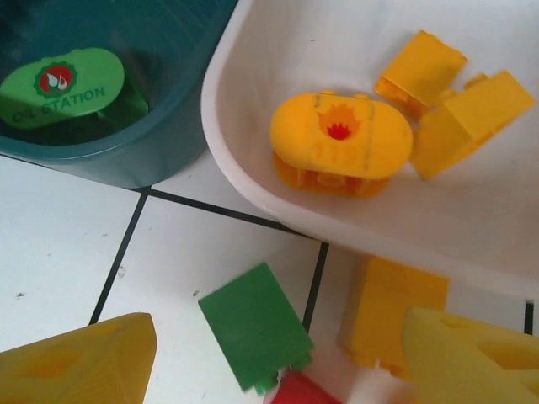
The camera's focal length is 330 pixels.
distance between the red brick at pixel [295, 391] and the green brick at pixel [257, 324]:
2.8 cm
the green brick at pixel [257, 324] real width:
3.1 cm
viewer distance to the yellow brick at pixel [391, 307]:
12.8 cm
